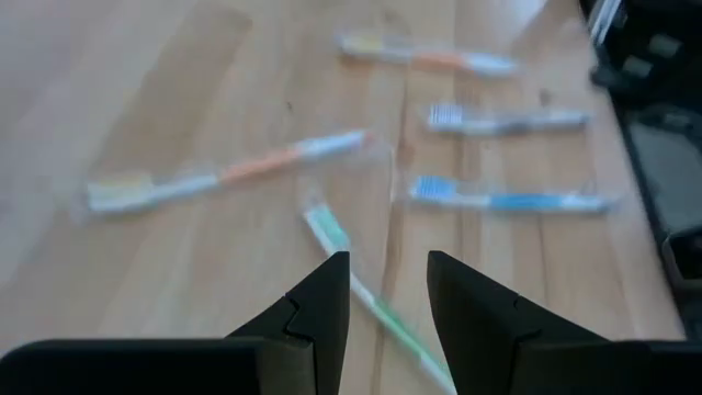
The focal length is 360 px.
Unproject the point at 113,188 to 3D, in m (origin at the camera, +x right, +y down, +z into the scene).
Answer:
(-0.130, -0.007, 0.190)

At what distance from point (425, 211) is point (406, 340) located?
8.9 cm

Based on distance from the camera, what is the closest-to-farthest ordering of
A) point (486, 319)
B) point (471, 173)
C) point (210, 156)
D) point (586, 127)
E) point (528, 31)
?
point (486, 319) → point (210, 156) → point (471, 173) → point (586, 127) → point (528, 31)

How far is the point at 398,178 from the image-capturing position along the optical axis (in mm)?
257

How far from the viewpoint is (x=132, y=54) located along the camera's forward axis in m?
0.251

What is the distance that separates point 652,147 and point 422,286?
1.028 ft

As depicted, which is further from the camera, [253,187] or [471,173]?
[471,173]

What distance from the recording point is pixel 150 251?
19.1cm

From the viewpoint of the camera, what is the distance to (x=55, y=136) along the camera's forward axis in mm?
209

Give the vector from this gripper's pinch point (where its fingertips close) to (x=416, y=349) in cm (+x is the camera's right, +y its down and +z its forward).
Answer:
(2.5, 6.5, 9.2)

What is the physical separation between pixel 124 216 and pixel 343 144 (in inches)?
5.62

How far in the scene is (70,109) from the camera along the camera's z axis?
21.9 cm

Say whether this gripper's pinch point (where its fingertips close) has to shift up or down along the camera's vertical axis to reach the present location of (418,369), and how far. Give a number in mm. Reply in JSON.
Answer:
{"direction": "down", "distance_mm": 75}

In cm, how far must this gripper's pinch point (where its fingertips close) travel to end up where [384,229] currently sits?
12.5

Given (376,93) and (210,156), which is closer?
(210,156)

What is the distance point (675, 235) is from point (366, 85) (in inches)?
10.95

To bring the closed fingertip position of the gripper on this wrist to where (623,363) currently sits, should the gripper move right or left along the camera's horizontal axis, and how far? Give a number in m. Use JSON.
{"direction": "right", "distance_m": 0.019}

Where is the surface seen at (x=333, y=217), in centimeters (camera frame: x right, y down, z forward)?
(-1.2, 1.0, 21.9)

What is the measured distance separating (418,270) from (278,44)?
213 millimetres

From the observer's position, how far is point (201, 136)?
0.233 metres

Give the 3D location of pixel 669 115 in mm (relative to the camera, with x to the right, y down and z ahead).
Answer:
(358, -97, 398)

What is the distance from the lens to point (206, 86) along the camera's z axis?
0.254m

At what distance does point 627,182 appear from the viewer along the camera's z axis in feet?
1.056

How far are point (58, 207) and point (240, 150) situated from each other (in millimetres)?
103

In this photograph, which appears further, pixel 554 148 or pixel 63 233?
pixel 554 148

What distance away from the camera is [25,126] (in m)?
0.207

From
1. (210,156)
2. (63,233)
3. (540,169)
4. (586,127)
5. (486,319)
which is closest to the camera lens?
(486,319)
